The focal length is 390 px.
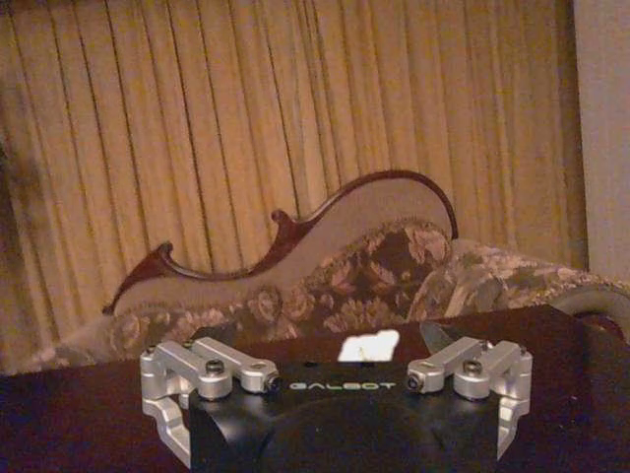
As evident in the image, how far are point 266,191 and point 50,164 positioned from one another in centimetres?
129.7

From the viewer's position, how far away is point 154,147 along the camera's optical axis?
7.446 ft

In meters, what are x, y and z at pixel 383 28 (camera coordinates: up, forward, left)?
(1.223, 2.214, -0.421)

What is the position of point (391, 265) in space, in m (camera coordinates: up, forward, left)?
(-0.104, 1.522, -0.318)

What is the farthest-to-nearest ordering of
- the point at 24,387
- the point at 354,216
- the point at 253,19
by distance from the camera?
the point at 253,19, the point at 354,216, the point at 24,387

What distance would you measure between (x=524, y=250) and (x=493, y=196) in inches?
15.14

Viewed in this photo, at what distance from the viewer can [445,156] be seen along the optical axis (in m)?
2.297

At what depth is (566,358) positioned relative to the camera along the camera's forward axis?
460 mm

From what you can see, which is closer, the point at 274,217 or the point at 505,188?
the point at 274,217

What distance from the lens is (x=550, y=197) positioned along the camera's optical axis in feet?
7.630

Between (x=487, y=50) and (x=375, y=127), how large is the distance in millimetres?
786

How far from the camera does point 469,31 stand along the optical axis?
7.279 ft

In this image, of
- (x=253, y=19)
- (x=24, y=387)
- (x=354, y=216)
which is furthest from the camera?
(x=253, y=19)

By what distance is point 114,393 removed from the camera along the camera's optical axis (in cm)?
52.7

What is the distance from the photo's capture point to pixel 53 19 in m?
2.180

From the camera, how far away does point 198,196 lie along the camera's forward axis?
91.01 inches

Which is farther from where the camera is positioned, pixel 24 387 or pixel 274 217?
pixel 274 217

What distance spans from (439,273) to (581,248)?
1605 mm

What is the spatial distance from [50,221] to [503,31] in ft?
9.566

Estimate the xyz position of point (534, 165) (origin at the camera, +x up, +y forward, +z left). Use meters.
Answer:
(0.448, 2.305, -1.347)

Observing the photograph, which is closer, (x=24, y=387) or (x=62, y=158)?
(x=24, y=387)

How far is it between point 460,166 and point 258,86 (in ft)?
4.214

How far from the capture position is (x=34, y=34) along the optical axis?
219.0cm
